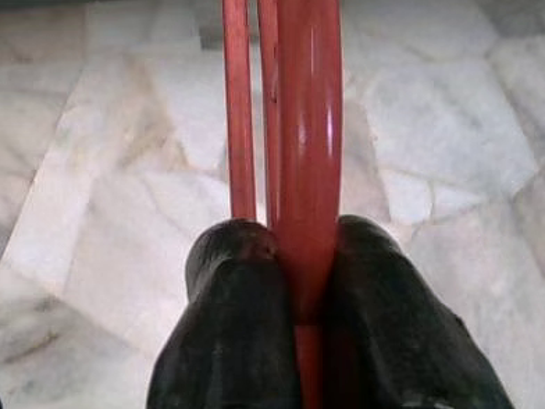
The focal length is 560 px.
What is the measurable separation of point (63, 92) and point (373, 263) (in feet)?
3.493

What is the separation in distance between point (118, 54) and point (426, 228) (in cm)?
66.1

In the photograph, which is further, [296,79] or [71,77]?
[71,77]

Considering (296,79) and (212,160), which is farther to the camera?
(212,160)

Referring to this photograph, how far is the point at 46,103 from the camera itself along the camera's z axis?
3.337 ft

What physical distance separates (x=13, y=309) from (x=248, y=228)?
0.863 m

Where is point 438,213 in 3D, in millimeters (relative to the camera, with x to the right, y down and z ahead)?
(268, 17, 949)

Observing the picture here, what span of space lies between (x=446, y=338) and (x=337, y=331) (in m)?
0.014

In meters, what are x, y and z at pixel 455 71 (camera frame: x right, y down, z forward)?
(0.337, -0.246, 1.099)

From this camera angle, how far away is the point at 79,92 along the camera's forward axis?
1.035m

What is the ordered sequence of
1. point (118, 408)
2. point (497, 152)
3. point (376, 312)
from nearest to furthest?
1. point (376, 312)
2. point (118, 408)
3. point (497, 152)

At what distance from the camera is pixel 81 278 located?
2.811 feet

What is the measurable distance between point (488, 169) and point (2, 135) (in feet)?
2.818

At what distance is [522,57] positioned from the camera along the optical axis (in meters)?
1.121

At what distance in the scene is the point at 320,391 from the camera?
0.263ft

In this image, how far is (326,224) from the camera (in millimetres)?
77

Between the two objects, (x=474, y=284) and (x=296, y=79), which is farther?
(x=474, y=284)

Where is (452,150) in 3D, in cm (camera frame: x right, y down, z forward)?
(30.8, -9.0, 101.1)

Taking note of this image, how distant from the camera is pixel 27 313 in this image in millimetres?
826

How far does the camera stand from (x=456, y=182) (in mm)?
979

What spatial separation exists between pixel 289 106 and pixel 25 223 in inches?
36.34

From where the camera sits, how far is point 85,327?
822mm

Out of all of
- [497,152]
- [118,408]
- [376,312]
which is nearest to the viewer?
[376,312]
